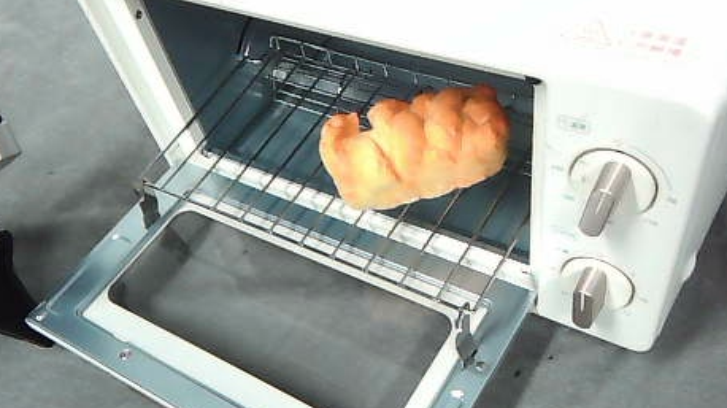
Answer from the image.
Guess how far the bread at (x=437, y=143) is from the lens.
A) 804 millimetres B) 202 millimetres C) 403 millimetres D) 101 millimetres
C) 403 millimetres
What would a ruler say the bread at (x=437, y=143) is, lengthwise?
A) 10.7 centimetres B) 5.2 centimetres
A) 10.7 centimetres
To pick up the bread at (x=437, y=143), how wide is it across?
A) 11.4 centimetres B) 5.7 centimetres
B) 5.7 centimetres
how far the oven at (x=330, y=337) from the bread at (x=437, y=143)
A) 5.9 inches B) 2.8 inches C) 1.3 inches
A) 5.9 inches
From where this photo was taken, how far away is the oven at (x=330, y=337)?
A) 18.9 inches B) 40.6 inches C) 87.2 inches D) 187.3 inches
A) 18.9 inches
